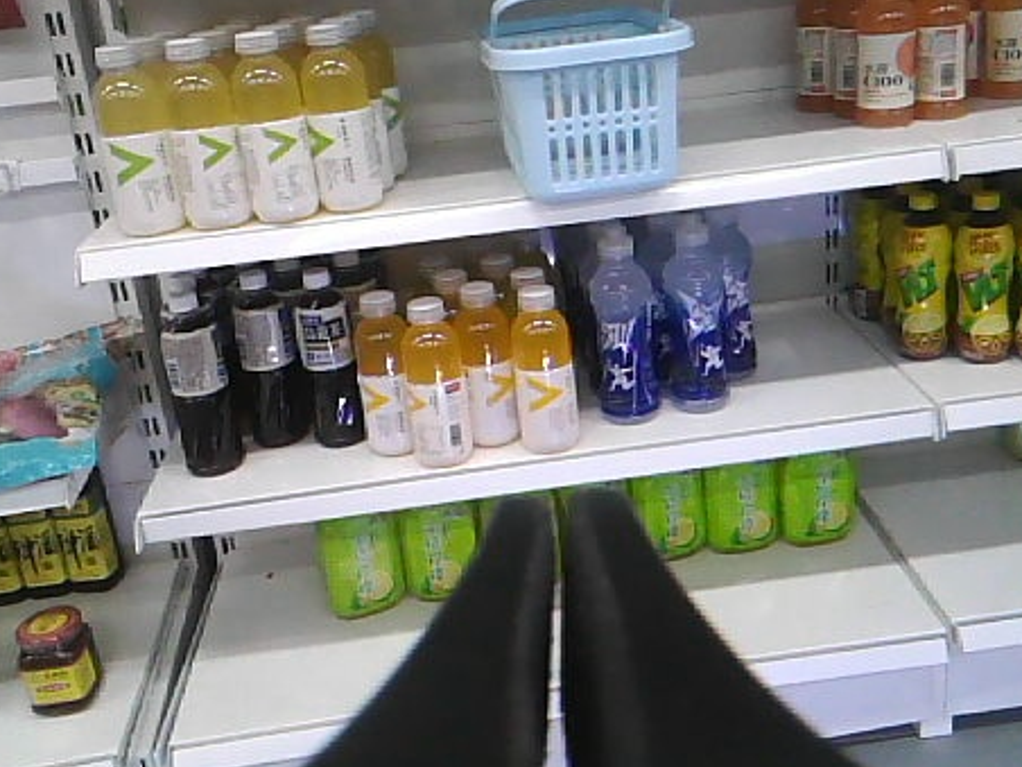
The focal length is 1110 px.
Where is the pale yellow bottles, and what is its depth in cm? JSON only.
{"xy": [243, 123], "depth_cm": 109.0}
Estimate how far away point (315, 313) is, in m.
1.258
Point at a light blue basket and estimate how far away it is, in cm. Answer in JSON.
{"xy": [591, 96], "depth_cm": 106.4}
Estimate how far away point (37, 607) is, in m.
1.499
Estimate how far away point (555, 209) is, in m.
1.127
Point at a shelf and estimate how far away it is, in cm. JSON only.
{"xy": [760, 154], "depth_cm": 119.2}
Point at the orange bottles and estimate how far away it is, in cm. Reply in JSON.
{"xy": [928, 21], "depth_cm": 113.5}
